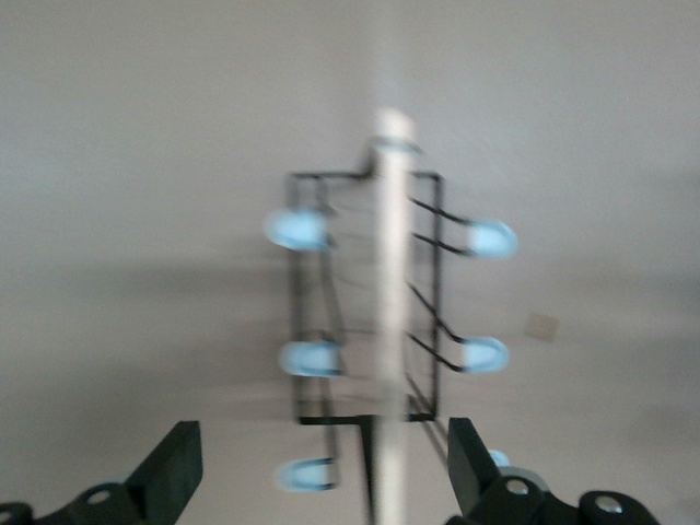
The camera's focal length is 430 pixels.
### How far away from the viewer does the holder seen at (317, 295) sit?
38 centimeters

